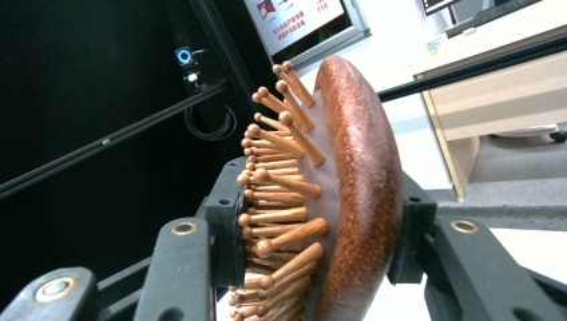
How far from the camera would you say the surface at (427, 40) is?
1.21 m
How far from the camera would you say the surface at (56, 276) is?
0.07 m
How far from the camera would you say the surface at (333, 15) is?
1.33 m
How far from the camera would you say the surface at (337, 36) is?
1.37 m
How far from the camera would you say the surface at (455, 209) is?
1.40 m
How far from the camera would you say the surface at (139, 129) is?
1.21 m
The surface at (478, 261) is how far from the camera?
0.07 m
distance from the surface at (333, 15) to the surface at (56, 276)?
1.47 m
